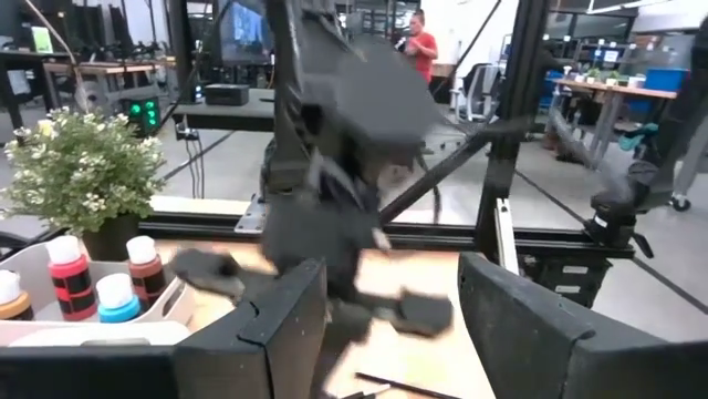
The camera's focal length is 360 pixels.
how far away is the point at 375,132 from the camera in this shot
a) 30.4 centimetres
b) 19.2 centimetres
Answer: b) 19.2 centimetres
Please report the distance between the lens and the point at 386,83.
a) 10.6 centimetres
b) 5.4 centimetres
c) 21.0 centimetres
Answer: c) 21.0 centimetres
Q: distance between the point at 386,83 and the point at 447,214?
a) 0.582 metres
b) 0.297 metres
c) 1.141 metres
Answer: a) 0.582 metres
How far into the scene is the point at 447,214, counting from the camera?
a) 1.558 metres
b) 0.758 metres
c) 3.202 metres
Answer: b) 0.758 metres
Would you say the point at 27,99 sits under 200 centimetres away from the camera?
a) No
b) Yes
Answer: a) No
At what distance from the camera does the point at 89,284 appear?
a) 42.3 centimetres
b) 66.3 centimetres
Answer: a) 42.3 centimetres
